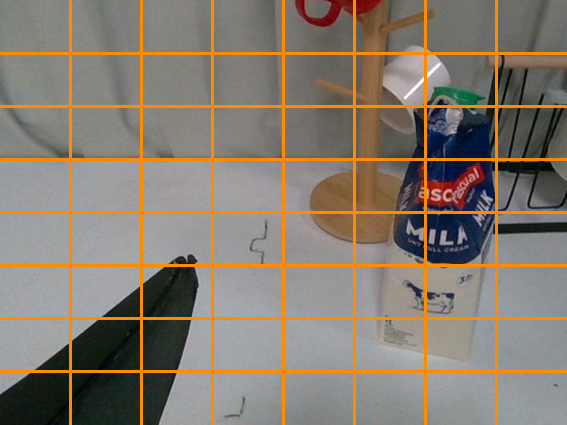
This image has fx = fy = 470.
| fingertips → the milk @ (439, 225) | 20.6 cm |
